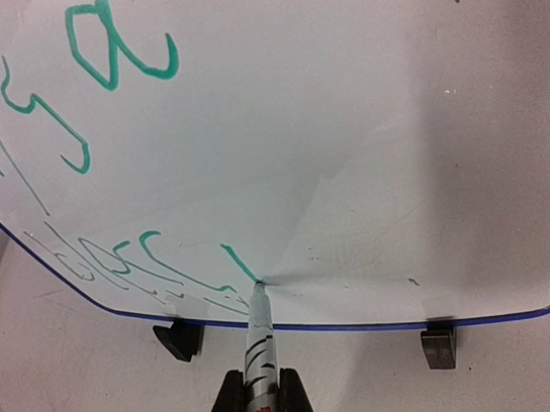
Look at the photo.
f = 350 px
(1) how far away is the marker @ (x=259, y=329) from the camera in this shot
Answer in inches.
Solution: Approx. 4.5 in
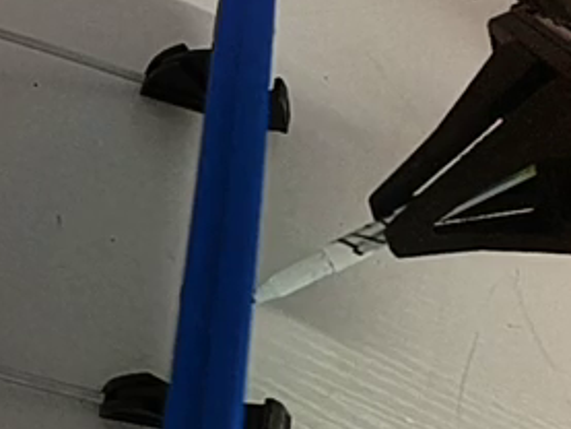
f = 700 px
(2) how far away is point (x=429, y=56) from the camera in this shot
Answer in inches.
Solution: Approx. 17.4 in
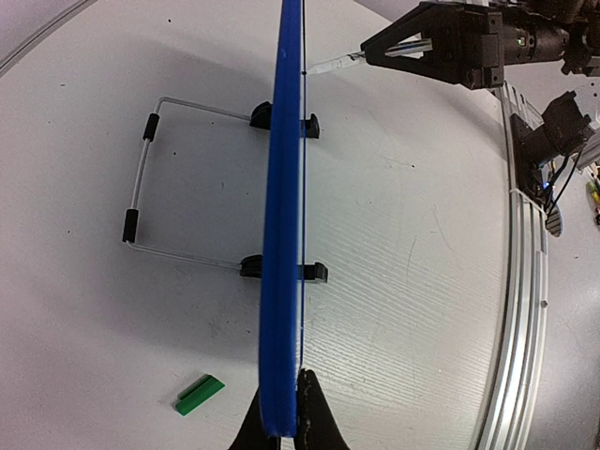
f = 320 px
(3) how far away is point (x=454, y=232) from the camera in this shot
Answer in inches.
Solution: Approx. 14.0 in
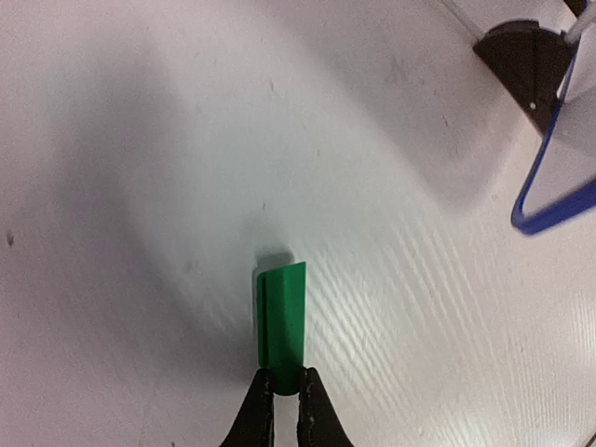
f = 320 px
(4) how far away is point (x=156, y=363) from the camera in this shot
Answer in inches.
Solution: Approx. 3.6 in
